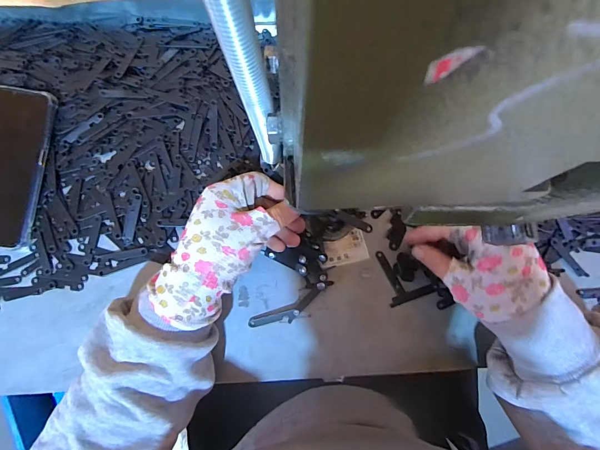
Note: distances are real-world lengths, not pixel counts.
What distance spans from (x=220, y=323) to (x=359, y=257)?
15.5cm

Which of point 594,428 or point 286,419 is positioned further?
point 286,419

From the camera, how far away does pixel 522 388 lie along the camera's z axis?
0.884 feet

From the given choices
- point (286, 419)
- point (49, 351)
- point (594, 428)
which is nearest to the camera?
point (594, 428)

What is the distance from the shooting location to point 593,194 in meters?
0.133

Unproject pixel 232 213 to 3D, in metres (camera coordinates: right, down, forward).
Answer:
(-0.055, -0.010, 0.285)

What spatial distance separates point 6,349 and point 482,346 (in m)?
0.462

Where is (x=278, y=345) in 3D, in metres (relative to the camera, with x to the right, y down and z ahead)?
(-0.021, 0.119, 0.345)

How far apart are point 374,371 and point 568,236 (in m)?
0.246

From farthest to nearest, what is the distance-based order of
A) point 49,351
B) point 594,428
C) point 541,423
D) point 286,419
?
point 286,419 > point 49,351 > point 541,423 > point 594,428

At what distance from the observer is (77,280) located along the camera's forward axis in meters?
0.351

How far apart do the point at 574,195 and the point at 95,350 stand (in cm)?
31.9

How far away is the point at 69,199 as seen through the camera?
36.4 cm

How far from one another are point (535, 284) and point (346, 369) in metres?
0.181

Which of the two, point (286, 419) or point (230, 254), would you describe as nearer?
point (230, 254)

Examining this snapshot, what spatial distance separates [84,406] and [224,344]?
0.121m

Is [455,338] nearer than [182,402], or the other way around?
[182,402]

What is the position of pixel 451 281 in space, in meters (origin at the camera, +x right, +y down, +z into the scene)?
(0.125, 0.047, 0.288)

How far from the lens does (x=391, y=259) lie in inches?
14.30

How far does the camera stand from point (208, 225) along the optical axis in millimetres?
278

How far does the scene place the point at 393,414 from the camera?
0.434 m

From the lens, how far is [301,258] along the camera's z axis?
1.136 feet

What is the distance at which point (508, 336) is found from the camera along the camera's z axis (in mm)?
270
